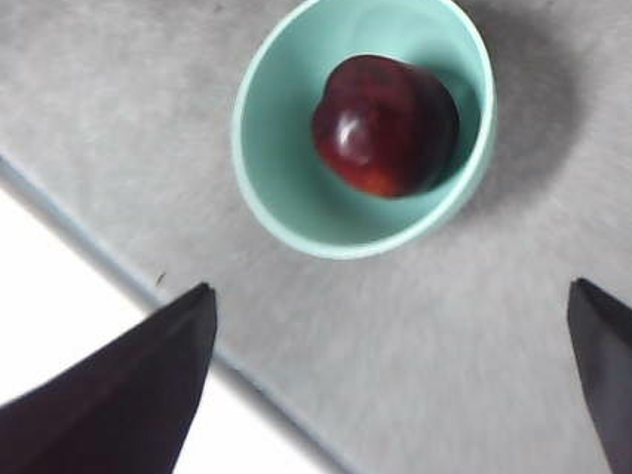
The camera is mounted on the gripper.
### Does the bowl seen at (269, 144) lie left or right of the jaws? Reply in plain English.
It's left for the bowl seen at (269, 144).

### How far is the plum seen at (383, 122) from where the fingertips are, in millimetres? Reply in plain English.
Approximately 145 mm.

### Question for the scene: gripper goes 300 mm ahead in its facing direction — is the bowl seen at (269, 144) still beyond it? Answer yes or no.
No.

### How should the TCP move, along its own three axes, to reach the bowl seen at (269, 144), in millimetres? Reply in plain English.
It's 58 mm left, 43 mm down and 190 mm forward in the gripper's frame.

